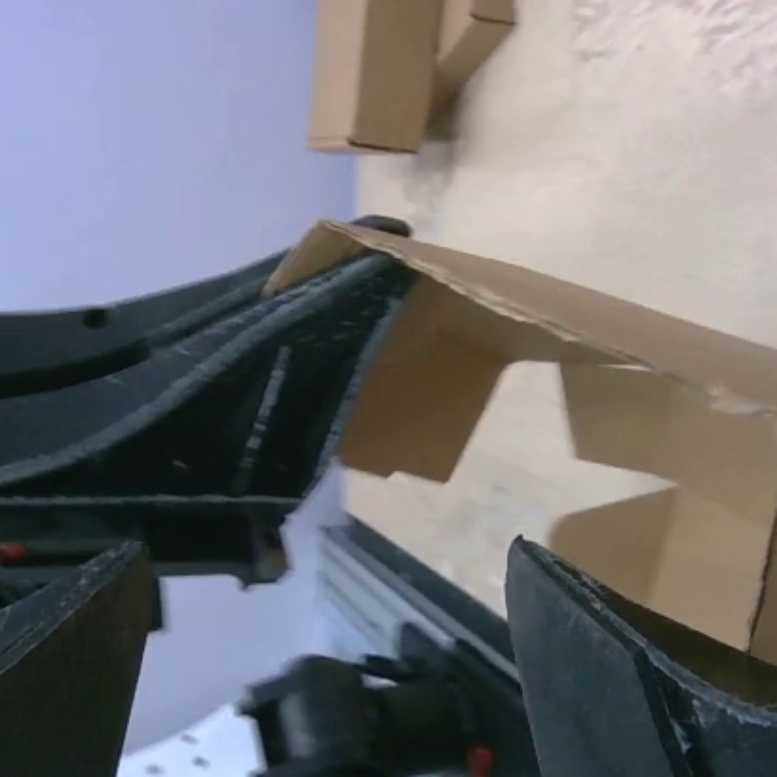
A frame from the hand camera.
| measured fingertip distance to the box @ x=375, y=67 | 41.0cm |
